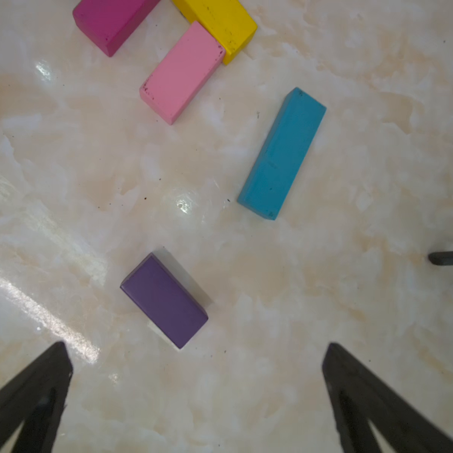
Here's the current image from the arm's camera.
Judging by the image, how wide do you think the teal block near (282, 153) is, in millimetres? approx. 33 millimetres
Give the 3D distance separating the teal block near (282, 153) and the purple block near (163, 299). Measure in millimetres. approx. 133 millimetres
What would the teal block near (282, 153) measure tip to tip, in millimetres? approx. 94 millimetres
How far off is the purple block near (163, 299) from whoever took this picture, in millimetres? approx. 179 millimetres
